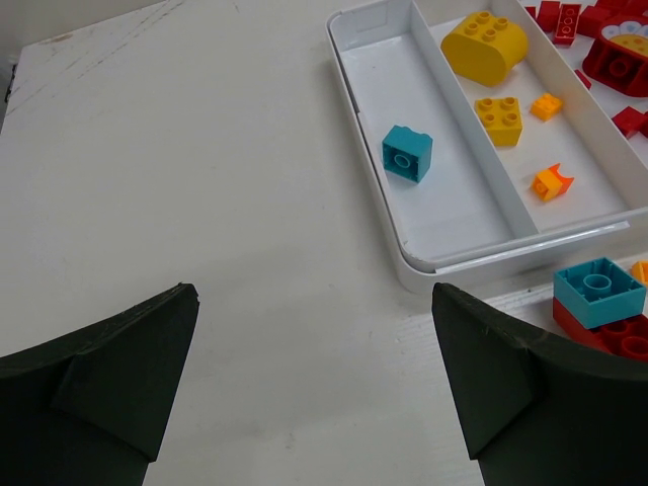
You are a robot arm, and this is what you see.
**If the large rounded yellow brick at pixel [487, 45] must end up exactly halfway across the photo, which way does it travel, right or left?**
left

**If I flick the big yellow lego at pixel [500, 116] sideways toward whichever left-or-right border of the image is farthest, does it go right or left?**
left

**If this photo were mirrored side-to-side, on which side of centre would the large rounded yellow brick at pixel [487, 45] be: left or right?**
left

